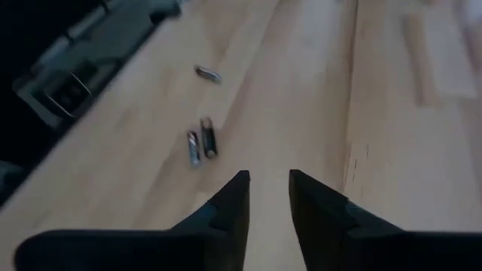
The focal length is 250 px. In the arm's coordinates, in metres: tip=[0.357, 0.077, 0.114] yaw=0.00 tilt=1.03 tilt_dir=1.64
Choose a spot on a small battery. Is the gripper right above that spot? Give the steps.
Small battery: pixel (209, 147)
Where the gripper would land: (274, 248)
Error right in the picture ≈ -0.059 m
Error up in the picture ≈ 0.100 m
Picture right, in the arm's axes = (cos(yaw), sin(yaw)) = (cos(0.00), sin(0.00)) = (1.000, 0.000)
Picture up, in the arm's axes = (-sin(yaw), cos(yaw)) = (0.000, 1.000)
Move = error right · picture right + error up · picture up = -0.059 · (1.000, 0.000) + 0.100 · (0.000, 1.000) = (-0.059, 0.100) m
Goal = tip + move = (0.357, 0.077) + (-0.059, 0.100) = (0.298, 0.177) m
Length of the move = √((-0.059)² + 0.100²) = 0.116 m
Lined up (within 0.02 m)? 0.116 ≥ 0.02, so no
